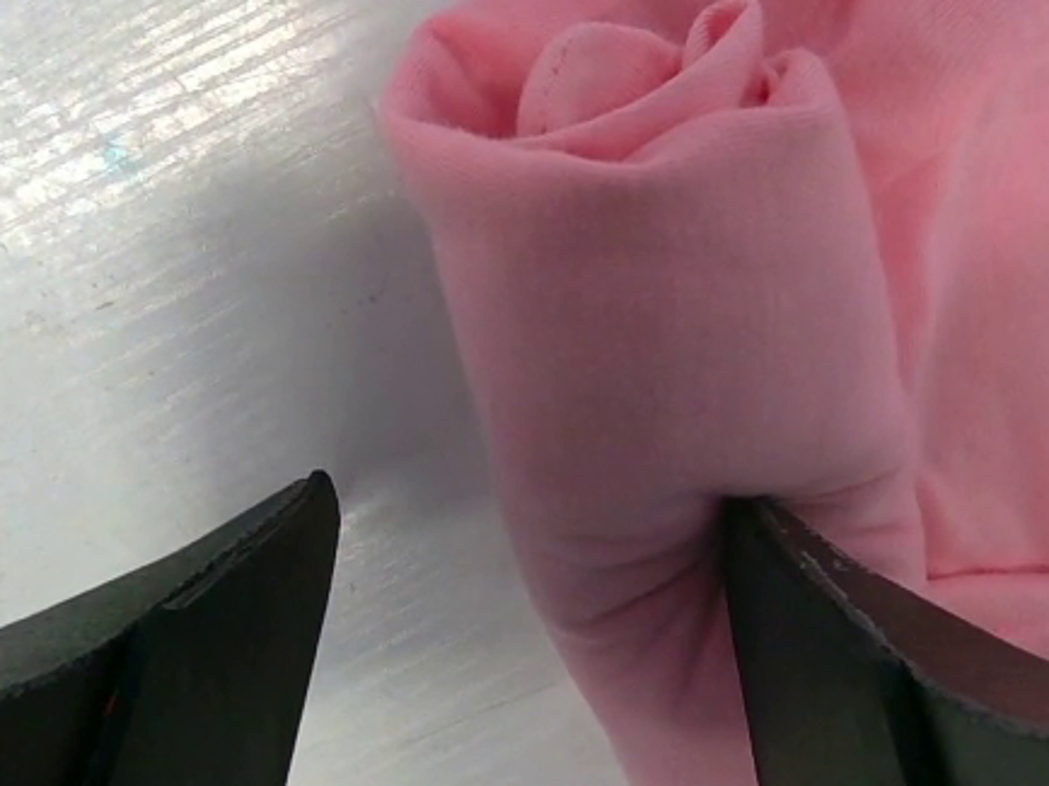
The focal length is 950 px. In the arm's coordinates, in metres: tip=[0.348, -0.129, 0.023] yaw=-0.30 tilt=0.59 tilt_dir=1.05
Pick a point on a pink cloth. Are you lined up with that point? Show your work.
Pink cloth: pixel (721, 194)
Going straight down, the gripper lands at: (526, 505)
Offset right in the picture: about 0.023 m
Offset up in the picture: about 0.050 m
Picture right, in the arm's axes = (cos(yaw), sin(yaw)) = (cos(-0.30), sin(-0.30)) = (0.955, -0.296)
Picture up, in the arm's axes = (-sin(yaw), cos(yaw)) = (0.296, 0.955)
Move = offset right * picture right + offset up * picture up = 0.023 * (0.955, -0.296) + 0.050 * (0.296, 0.955) = (0.037, 0.041) m
Goal = tip + move = (0.348, -0.129) + (0.037, 0.041) = (0.385, -0.088) m
Length of the move = sqrt(0.037^2 + 0.041^2) = 0.055 m
Lined up (within 0.02 m)? 0.055 >= 0.02, so no
